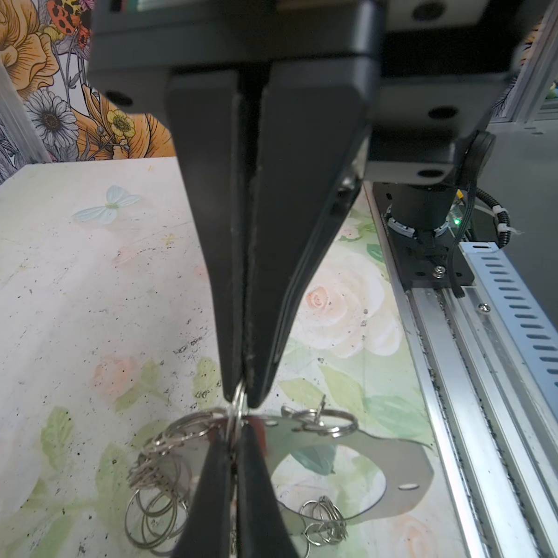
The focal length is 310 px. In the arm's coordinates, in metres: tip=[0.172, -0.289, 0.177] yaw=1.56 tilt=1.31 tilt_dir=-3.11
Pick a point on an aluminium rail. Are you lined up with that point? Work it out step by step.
Aluminium rail: pixel (476, 387)
Spot straight below the gripper: (269, 552)
Offset right in the image ≈ 0.186 m
Offset up in the image ≈ 0.098 m
Image right, in the arm's axes = (cos(yaw), sin(yaw)) = (cos(1.56), sin(1.56)) = (0.011, 1.000)
Image up, in the arm's axes = (-sin(yaw), cos(yaw)) = (-1.000, 0.011)
Move = offset right × image right + offset up × image up = 0.186 × (0.011, 1.000) + 0.098 × (-1.000, 0.011) = (-0.096, 0.187) m
New position = tip + move = (0.172, -0.289) + (-0.096, 0.187) = (0.076, -0.102) m
Distance to move = √((-0.096)² + 0.187²) = 0.210 m
Lined up (within 0.02 m)? 0.210 ≥ 0.02, so no
